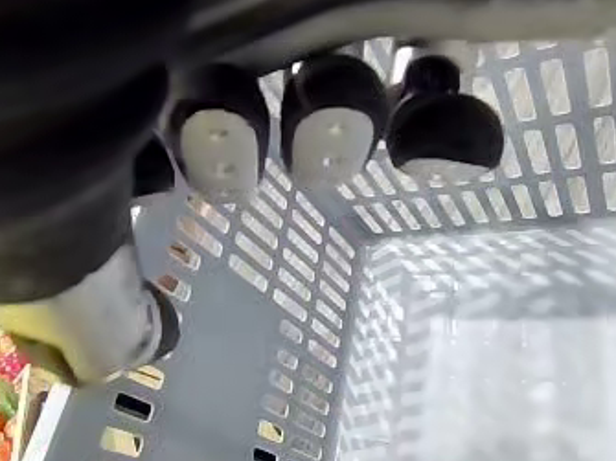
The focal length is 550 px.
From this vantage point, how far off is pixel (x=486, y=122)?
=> Around 0.113m.
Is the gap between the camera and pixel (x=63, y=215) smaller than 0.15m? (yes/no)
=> yes
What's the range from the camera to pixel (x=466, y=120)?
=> About 0.112m from the camera.
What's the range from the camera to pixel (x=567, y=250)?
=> I'd estimate 0.344m.
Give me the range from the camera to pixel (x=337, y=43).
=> Estimated at 0.089m.
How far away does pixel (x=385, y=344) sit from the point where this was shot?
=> Somewhere near 0.358m.
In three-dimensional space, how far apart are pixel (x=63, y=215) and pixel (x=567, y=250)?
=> About 0.327m.
